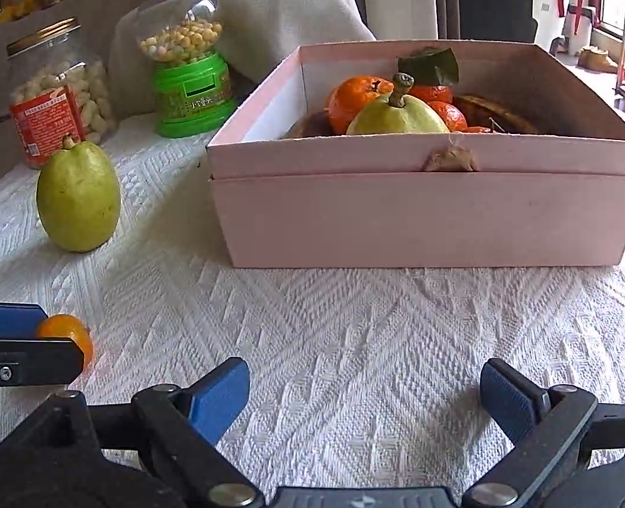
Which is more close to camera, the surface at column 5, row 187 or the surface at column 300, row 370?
the surface at column 300, row 370

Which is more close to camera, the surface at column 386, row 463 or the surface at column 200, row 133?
the surface at column 386, row 463

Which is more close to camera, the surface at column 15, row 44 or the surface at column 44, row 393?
the surface at column 44, row 393

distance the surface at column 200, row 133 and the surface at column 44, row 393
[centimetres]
28.2 centimeters

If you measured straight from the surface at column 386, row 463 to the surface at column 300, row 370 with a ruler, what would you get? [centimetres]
5.2 centimeters

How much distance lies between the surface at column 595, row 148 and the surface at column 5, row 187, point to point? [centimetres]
50.6 centimeters

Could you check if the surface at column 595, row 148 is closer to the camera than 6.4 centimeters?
nope

